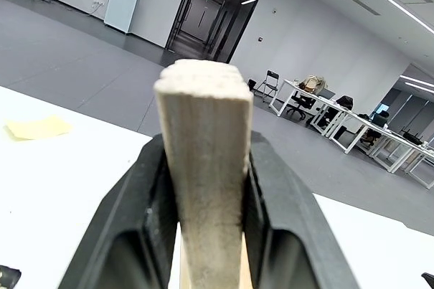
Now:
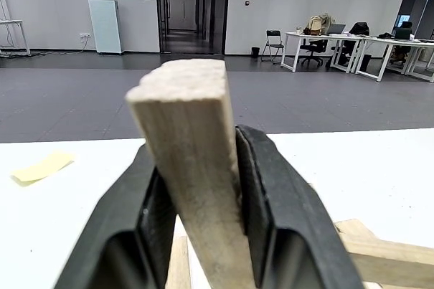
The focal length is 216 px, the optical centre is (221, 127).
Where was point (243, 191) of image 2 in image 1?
on the gripper
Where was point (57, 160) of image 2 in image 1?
[53, 127]
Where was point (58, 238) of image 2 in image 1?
[41, 208]
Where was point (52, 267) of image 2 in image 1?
[31, 236]
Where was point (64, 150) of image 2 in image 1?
[62, 118]
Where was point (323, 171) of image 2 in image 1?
hidden
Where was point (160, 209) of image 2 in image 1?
on the gripper
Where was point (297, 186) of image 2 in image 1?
on the gripper
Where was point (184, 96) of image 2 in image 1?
moved
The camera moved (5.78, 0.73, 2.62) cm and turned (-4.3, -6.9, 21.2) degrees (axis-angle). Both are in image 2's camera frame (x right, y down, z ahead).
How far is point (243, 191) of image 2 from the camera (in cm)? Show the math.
In image 1: it moves with the camera, so can't triangulate
Depth ~ 7.2 cm
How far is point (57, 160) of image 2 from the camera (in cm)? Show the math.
In image 1: (53, 127)
Lens distortion: small
Corrected for the turn = (53, 127) rotated by (4.3, 6.9, -21.2) degrees = (99, 163)
Parallax in x = 99 - 57 = 42 px
Pixels from centre = 99 - 221 = -122 px
Depth = (focal length * move right - pixels from centre * move ahead) / parallax = (216 * 5.78 - (-122) * 2.62) / 42 = (1248.48 - (-319.64)) / 42 = 1568.12 / 42 = 37.3 cm
